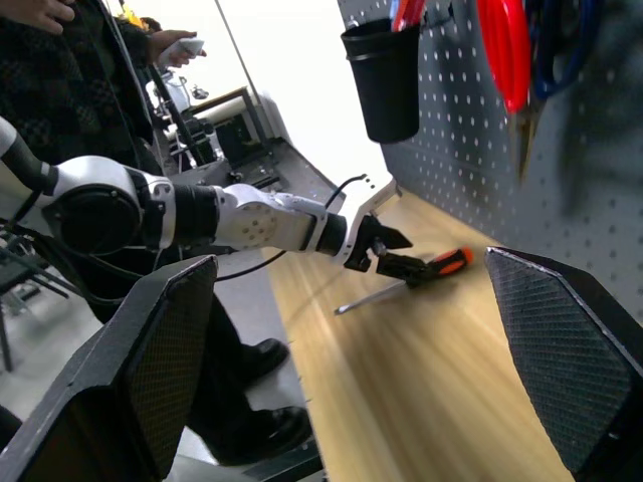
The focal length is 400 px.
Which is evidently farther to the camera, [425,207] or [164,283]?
[425,207]

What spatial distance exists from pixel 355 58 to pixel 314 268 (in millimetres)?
332

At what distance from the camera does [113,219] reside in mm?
307

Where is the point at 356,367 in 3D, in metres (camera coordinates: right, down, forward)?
(0.041, 0.139, 0.430)

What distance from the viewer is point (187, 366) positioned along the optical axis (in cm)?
7.8

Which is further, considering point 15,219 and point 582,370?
point 15,219

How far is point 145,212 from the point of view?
1.078ft

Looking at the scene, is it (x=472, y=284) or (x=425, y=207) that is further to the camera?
(x=425, y=207)

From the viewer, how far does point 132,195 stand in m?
0.315

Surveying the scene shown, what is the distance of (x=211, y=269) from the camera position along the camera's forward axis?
0.328ft

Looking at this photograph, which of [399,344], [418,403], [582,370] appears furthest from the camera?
[399,344]

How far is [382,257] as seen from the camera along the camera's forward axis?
45.8cm

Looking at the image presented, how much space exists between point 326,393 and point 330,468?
82 mm

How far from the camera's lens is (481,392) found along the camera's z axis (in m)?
0.345

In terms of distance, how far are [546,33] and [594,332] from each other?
0.866 feet

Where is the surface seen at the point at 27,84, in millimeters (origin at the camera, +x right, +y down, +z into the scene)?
(-480, -256, 642)

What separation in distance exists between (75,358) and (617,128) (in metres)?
0.332

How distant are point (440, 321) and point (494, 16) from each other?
29.8cm

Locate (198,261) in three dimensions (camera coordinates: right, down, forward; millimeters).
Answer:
(-29, 5, 94)

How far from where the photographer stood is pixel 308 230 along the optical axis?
43.6 cm

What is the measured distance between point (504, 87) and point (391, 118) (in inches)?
6.70

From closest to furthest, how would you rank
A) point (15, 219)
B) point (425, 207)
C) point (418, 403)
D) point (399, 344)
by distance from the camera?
1. point (15, 219)
2. point (418, 403)
3. point (399, 344)
4. point (425, 207)

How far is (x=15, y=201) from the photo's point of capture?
0.896 feet
